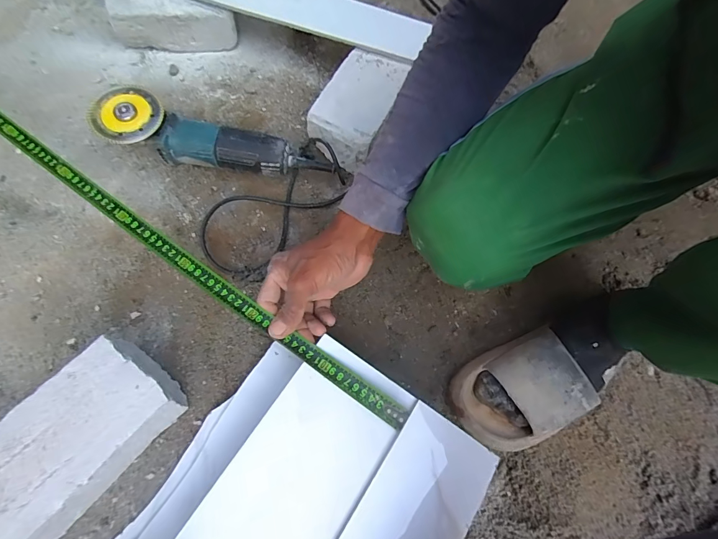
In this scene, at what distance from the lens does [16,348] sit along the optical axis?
46.6 centimetres

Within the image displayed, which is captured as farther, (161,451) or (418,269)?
(418,269)

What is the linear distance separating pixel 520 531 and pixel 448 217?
14.60 inches

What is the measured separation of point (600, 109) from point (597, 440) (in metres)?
0.400

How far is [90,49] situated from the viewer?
0.665m

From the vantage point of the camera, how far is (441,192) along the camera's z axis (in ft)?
1.133

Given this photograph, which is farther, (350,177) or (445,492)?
(350,177)

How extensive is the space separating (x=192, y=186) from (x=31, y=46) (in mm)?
413

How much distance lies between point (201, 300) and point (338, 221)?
24.1 cm

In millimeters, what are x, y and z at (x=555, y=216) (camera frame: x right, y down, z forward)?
(179, -48, 333)

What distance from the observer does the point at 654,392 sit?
51.0 centimetres

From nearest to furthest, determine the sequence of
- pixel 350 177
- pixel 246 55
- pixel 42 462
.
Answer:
pixel 42 462 < pixel 350 177 < pixel 246 55

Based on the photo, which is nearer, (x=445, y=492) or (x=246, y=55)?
(x=445, y=492)

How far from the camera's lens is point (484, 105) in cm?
37.2

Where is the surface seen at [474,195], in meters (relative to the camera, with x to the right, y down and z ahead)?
(0.105, -0.067, 0.333)

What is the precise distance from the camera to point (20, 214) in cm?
53.7

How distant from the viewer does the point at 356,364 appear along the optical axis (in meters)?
0.398

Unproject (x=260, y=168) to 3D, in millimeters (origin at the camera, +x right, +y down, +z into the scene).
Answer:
(-150, -154, 559)

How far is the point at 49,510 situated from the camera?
0.342 metres

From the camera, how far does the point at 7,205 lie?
540mm

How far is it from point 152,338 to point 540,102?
52.4cm

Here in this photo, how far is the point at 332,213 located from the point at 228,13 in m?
0.408

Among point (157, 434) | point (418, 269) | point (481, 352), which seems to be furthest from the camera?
point (418, 269)
